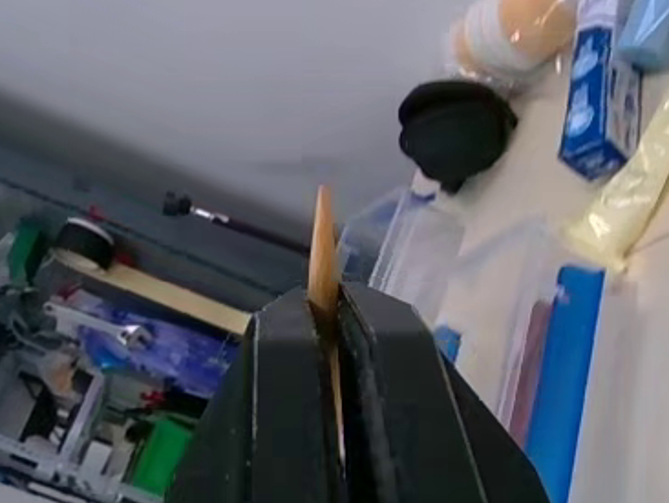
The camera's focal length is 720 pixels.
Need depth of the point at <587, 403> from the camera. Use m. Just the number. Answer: 0.380
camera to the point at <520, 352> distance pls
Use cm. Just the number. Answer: 34.6
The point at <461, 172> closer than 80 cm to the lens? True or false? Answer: True.
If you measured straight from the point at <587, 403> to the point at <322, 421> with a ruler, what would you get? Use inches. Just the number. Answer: 13.6
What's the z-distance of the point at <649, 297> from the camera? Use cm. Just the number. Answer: 36.8
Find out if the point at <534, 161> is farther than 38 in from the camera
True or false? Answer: False.
